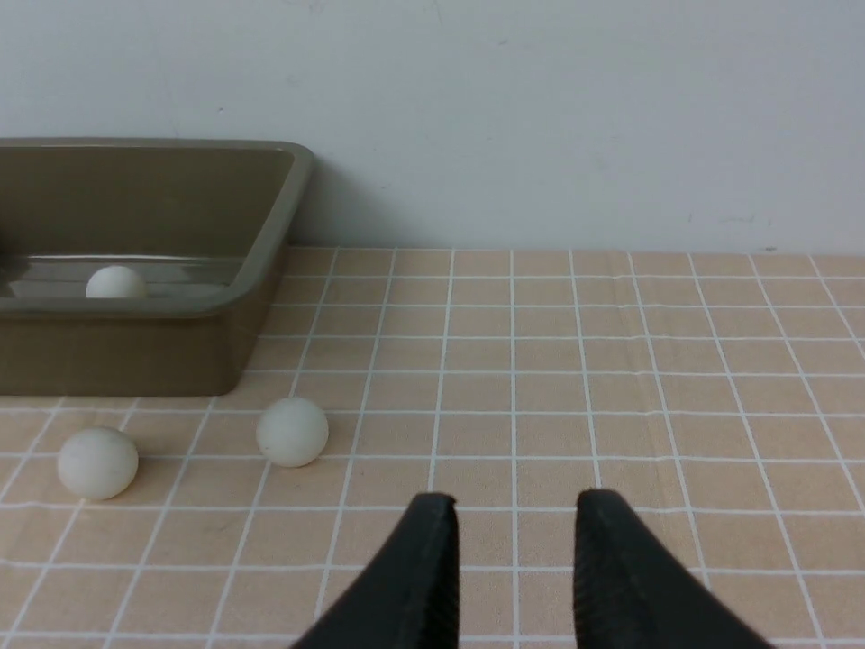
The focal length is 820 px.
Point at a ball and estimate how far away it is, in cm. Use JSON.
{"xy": [291, 425], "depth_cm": 46.2}
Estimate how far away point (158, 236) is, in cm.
65.6
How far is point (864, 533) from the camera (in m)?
0.443
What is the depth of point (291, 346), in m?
0.576
